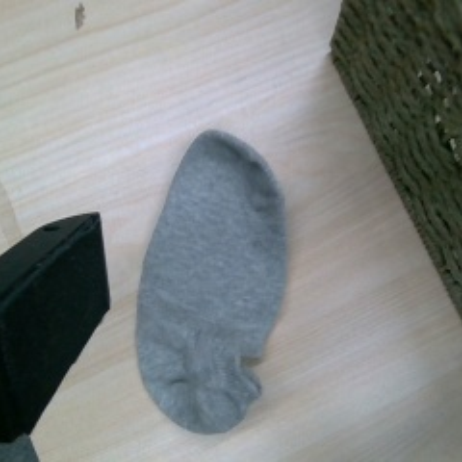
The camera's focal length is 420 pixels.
Input: Range to the woven basket at 409,43, in centimeters? Tell me briefly.
Output: The depth of the woven basket at 409,43 is 17 cm.
Input: the grey sock at 214,272 how wide
In centimeters, please. Answer in a sentence.
Output: A grasp on the grey sock at 214,272 requires a jaw opening of about 8 cm.
Input: Measure the grey sock at 214,272 for me, longest side. In centimeters, please. Answer in a sentence.
Output: Judging from the image, the grey sock at 214,272 is about 15 cm long.
Input: what is distance between the grey sock at 214,272 and the woven basket at 409,43
In centimeters, please. Answer in a sentence.
Output: In the real scene, the grey sock at 214,272 and the woven basket at 409,43 are separated by 14 cm, point to point.
